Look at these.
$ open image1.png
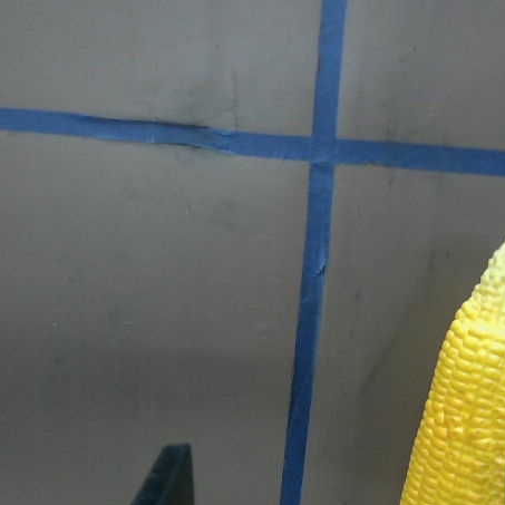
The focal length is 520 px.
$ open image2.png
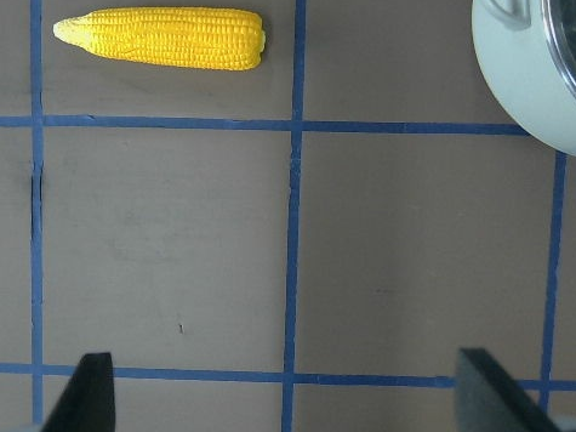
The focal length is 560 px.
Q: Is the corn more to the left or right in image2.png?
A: left
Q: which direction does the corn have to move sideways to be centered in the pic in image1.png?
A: left
